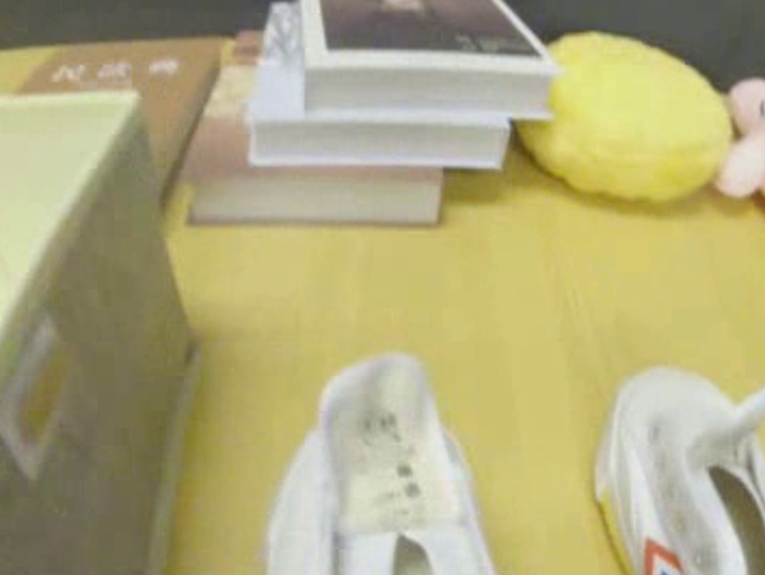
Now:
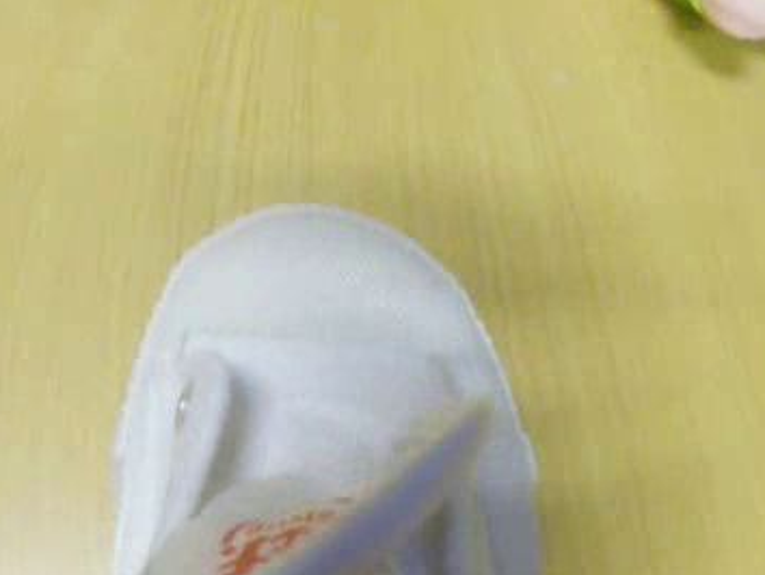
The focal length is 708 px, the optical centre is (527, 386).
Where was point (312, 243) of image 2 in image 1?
[678, 381]
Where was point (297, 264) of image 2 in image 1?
[676, 390]
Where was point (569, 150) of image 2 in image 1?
[756, 334]
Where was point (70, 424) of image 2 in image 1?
[550, 474]
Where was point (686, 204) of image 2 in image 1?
out of view
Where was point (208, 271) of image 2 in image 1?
[639, 393]
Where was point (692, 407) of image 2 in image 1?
out of view
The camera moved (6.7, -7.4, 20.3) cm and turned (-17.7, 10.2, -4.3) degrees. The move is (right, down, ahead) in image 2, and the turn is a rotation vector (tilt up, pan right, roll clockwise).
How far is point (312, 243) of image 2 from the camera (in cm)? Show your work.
In image 1: (678, 381)
Lens distortion: too large to triangulate
Depth ≈ 15.1 cm
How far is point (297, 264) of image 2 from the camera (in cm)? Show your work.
In image 1: (676, 390)
Lens distortion: too large to triangulate
Depth ≈ 14.7 cm
